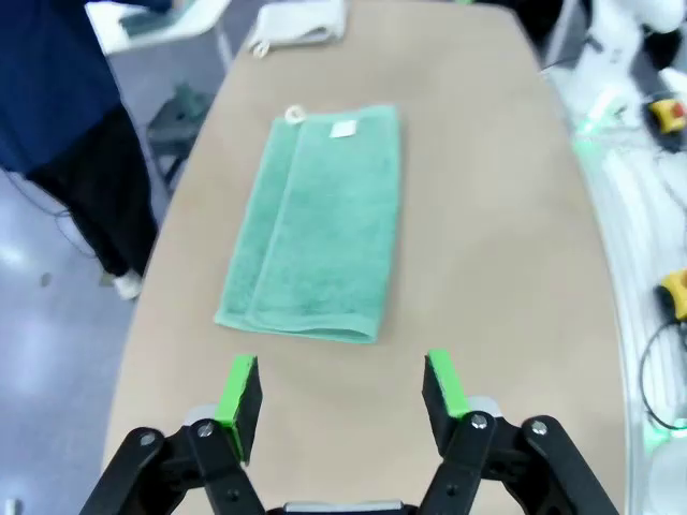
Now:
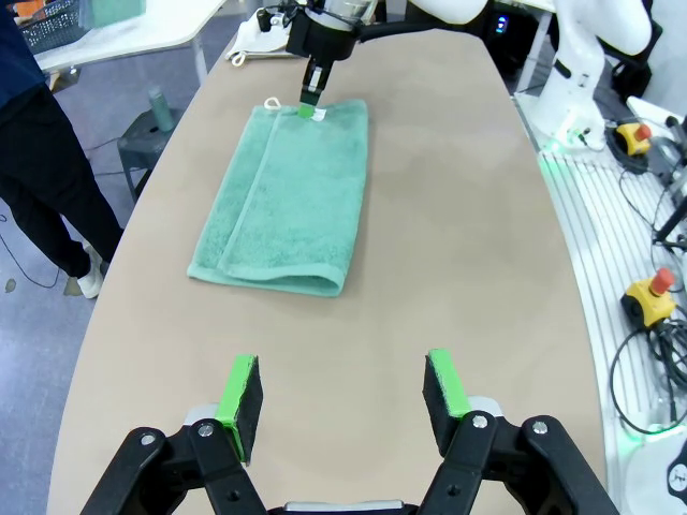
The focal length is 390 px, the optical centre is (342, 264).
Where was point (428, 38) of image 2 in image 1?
[458, 13]
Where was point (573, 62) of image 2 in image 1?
[606, 37]
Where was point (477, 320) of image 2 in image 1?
[509, 326]
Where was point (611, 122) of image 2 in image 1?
[647, 96]
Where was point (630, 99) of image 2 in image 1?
[665, 71]
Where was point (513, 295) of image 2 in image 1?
[545, 299]
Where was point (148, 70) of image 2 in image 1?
[171, 52]
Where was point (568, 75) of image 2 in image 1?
[601, 50]
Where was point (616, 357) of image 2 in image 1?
[647, 349]
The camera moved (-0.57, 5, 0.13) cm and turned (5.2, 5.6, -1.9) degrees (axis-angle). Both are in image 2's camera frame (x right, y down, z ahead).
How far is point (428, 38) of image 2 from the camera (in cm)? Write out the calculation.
In image 1: (458, 13)
Lens distortion: too large to triangulate
Depth by eye ≈ 79.4 cm
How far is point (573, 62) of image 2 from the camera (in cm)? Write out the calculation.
In image 1: (606, 37)
Lens distortion: too large to triangulate
Depth by eye ≈ 64.9 cm
